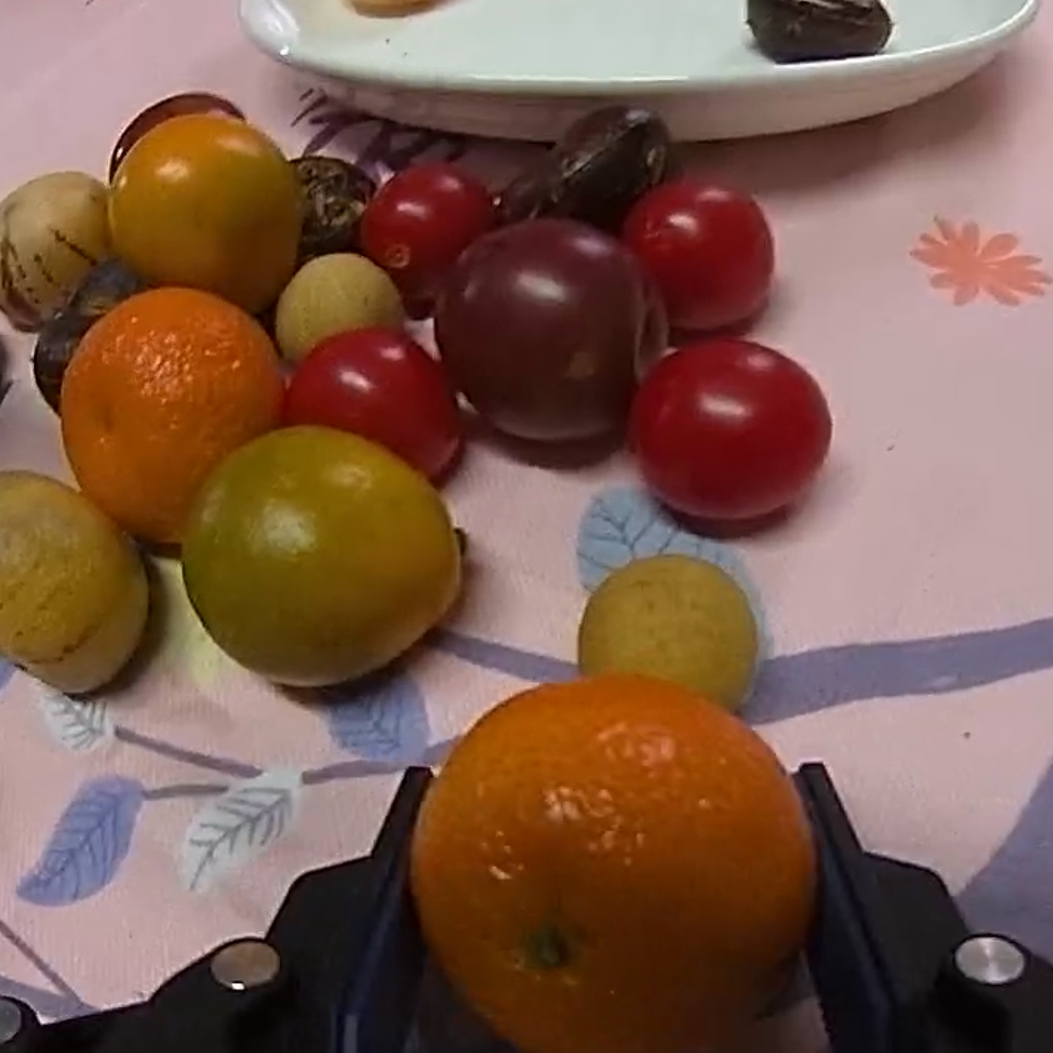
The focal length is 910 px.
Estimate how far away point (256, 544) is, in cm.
12.0
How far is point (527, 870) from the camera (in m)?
0.087
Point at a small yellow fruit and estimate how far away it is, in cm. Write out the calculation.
Pixel: (668, 627)
Opposite edges: (587, 602), (761, 645)
Size in the image = sqrt((761 - 587)**2 + (645 - 602)**2) = 179 px
Actual size ~ 2.5 cm
Depth = focal length * actual size / size in the image = 910 * 2.5 / 179 = 12.7 cm
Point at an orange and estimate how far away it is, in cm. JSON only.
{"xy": [613, 871], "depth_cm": 8.6}
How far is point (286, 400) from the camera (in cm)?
15.0
